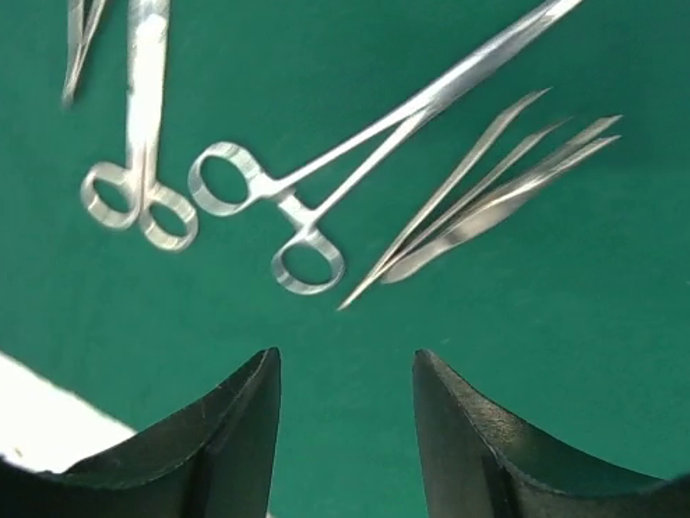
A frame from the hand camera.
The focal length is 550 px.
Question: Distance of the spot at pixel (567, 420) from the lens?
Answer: 0.243 metres from the camera.

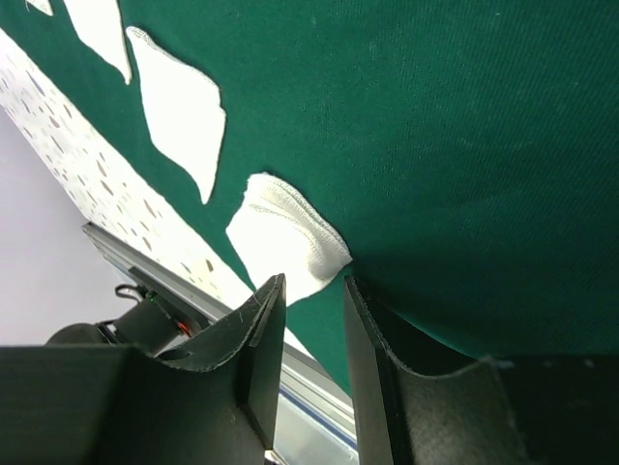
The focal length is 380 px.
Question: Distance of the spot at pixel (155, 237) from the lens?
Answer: 0.351 metres from the camera.

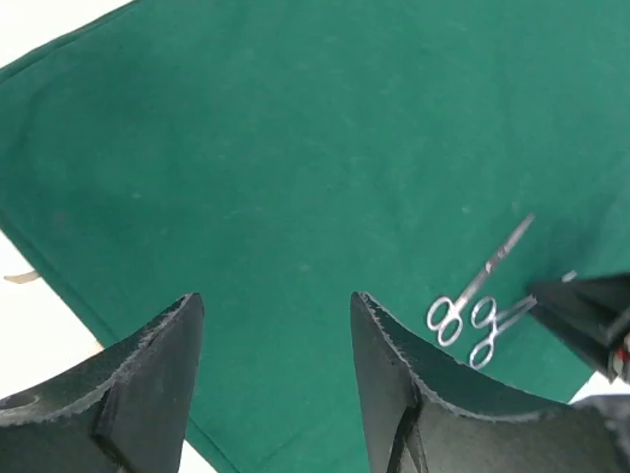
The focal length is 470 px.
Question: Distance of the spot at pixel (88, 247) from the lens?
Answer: 0.212 metres from the camera.

